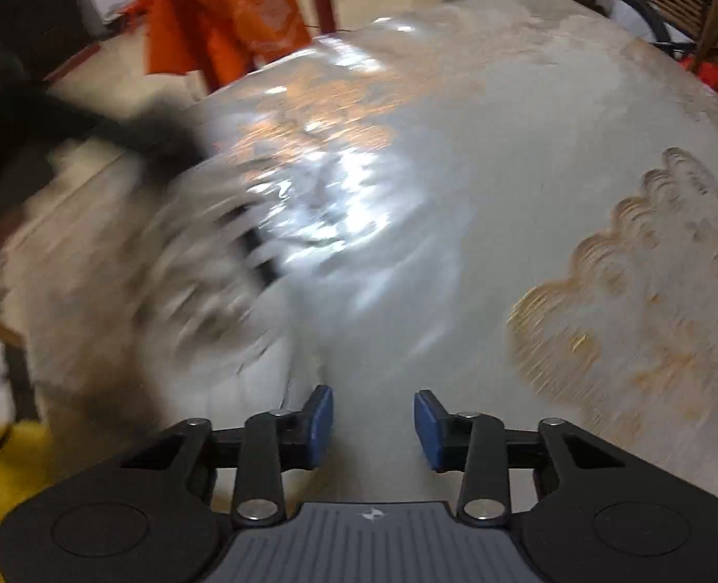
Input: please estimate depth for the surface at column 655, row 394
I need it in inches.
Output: 7.1 inches, roughly.
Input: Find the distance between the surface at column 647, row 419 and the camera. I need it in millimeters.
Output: It's roughly 173 millimeters from the lens.
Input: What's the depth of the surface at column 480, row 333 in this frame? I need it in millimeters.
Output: The surface at column 480, row 333 sits about 209 millimeters away.
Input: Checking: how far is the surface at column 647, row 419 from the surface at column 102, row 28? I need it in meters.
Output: Roughly 3.950 meters.
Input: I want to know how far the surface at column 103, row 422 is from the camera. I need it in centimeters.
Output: Roughly 19.9 centimeters.
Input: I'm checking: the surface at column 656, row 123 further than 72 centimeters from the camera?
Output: No.
